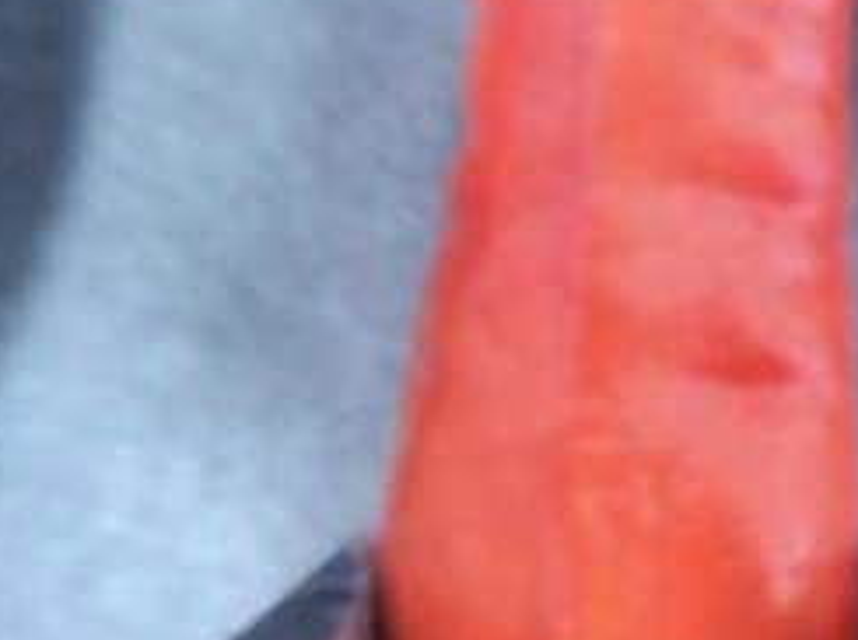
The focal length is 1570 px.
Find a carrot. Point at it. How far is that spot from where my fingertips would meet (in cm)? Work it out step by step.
Where the fingertips would meet: pixel (618, 586), depth ≈ 13.4 cm
Carrot: pixel (618, 557), depth ≈ 11.0 cm
Forward = object depth − fingertip depth = 11.0 − 13.4 = -2.4 cm
Right of the fingertips ≈ 0.0 cm
Down from the fingertips ≈ -0.7 cm
Distance = √(forward² + right² + down²) = √((-2.4)² + 0.0² + (-0.7)²) = 2.5 cm
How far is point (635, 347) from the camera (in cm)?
11.3
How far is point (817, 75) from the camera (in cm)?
11.9
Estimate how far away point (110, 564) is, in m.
0.15
